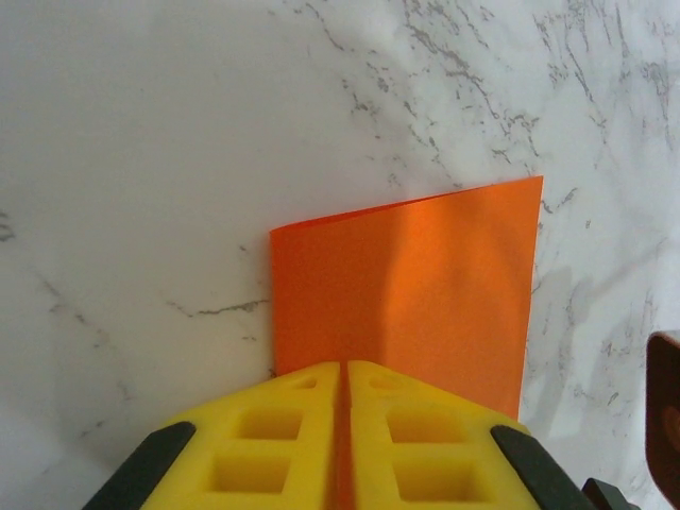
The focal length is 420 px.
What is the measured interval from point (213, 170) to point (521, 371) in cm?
12.6

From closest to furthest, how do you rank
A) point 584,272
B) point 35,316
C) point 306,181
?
point 35,316
point 306,181
point 584,272

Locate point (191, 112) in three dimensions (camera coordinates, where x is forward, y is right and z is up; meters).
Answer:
(0.063, -0.022, 0.021)

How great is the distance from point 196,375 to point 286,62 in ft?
0.184

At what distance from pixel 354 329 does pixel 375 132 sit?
42 millimetres

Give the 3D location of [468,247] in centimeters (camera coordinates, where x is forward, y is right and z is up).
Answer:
(11.0, 3.4, 0.2)

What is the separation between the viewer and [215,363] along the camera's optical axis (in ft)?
0.242

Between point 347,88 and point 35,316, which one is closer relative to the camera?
point 35,316

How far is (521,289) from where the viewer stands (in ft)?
0.430

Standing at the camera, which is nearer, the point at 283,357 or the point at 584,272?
the point at 283,357

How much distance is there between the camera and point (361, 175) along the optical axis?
85mm

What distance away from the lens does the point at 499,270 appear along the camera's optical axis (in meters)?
0.121

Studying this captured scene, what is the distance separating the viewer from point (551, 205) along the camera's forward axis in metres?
0.138

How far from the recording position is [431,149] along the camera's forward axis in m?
0.096

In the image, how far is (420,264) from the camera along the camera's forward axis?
0.100m

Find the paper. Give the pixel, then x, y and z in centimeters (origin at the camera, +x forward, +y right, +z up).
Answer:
(425, 287), at (10.2, 2.1, -0.8)

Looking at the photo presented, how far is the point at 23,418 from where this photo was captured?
5.7 cm
